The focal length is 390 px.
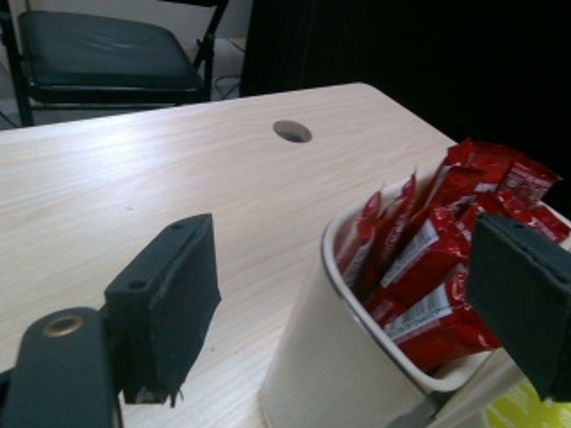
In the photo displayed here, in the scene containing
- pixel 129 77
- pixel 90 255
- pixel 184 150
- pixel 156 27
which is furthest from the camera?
pixel 156 27

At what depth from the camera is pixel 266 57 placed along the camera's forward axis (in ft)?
4.826

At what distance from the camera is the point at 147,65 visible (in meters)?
0.968

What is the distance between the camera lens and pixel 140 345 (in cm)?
6.7

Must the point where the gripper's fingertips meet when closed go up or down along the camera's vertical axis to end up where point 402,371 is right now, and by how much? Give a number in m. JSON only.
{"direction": "down", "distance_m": 0.041}

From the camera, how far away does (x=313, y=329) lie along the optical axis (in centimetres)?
15.3

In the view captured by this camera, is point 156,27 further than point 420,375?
Yes

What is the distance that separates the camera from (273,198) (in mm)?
372

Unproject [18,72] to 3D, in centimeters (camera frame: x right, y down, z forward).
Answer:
(-56.9, -30.4, 85.3)

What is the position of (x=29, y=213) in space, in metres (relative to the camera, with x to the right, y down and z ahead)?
(-0.187, -0.001, 0.291)

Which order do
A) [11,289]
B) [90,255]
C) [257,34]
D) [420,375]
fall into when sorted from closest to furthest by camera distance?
[420,375] → [11,289] → [90,255] → [257,34]

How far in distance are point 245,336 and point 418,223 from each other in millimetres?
150

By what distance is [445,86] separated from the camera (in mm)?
975

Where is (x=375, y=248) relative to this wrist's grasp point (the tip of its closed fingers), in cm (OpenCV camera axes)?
(2.4, 0.8, 5.3)

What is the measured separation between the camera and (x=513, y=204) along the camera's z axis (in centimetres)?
18.4

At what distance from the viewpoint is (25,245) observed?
0.272 meters

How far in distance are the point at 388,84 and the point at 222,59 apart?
1003 mm

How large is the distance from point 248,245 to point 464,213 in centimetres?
18.1

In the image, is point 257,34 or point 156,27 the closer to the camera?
point 156,27

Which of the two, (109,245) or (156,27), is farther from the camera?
(156,27)

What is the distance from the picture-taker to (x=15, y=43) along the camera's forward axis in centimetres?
83.4

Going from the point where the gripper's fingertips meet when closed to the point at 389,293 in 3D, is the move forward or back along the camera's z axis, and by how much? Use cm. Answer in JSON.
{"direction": "forward", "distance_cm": 5.2}

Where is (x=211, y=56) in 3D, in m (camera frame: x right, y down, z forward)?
(-0.193, -0.416, 1.029)

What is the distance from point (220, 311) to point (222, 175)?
150mm

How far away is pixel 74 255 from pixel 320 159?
26.7 cm

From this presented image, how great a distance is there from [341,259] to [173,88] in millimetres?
934

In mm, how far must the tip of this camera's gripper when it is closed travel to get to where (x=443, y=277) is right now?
57
